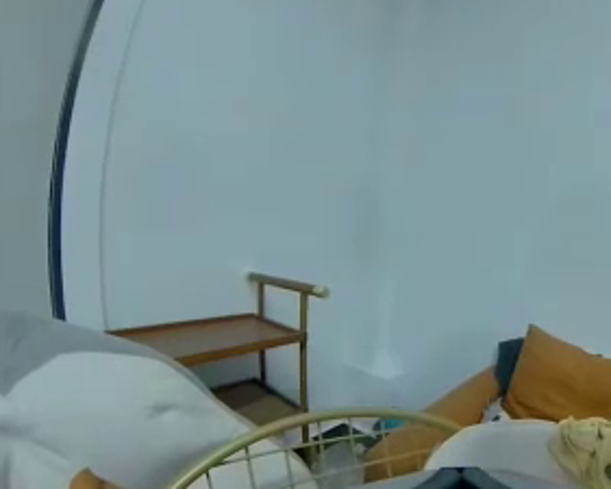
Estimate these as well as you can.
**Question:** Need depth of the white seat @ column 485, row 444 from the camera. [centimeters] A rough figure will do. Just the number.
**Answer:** 32

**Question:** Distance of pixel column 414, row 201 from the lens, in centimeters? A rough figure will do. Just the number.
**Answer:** 123

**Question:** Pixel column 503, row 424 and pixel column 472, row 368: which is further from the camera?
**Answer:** pixel column 472, row 368

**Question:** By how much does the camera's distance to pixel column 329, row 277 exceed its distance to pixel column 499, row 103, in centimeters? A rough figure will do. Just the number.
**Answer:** 31

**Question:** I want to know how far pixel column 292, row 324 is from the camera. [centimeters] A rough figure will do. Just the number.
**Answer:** 121

